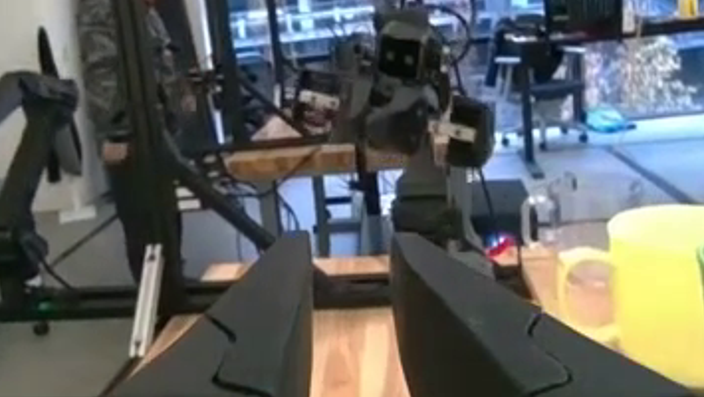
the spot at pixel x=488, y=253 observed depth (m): 0.935
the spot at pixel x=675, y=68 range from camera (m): 4.521
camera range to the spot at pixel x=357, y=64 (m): 0.602
